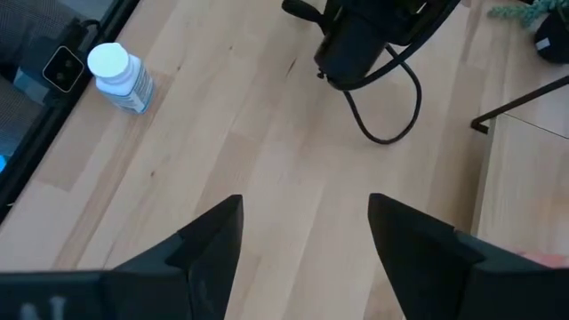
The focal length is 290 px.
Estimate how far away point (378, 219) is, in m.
0.104
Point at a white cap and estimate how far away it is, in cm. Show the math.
Location: (108, 59)
Endpoints: (87, 61), (129, 61)
Apparent span = 129 − 87 = 42 px
Real span ≈ 4.0 cm
Distance from the camera = focal length × real span / apparent span = 290 × 4.0 / 42 = 27.6 cm
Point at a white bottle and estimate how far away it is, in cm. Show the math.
Location: (123, 81)
Endpoints: (94, 49), (149, 104)
Apparent span = √((149 − 94)² + (104 − 49)²) = 78 px
Real span ≈ 8.6 cm
Distance from the camera = focal length × real span / apparent span = 290 × 8.6 / 78 = 32.0 cm
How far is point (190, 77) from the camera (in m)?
0.390
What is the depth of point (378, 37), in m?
0.258
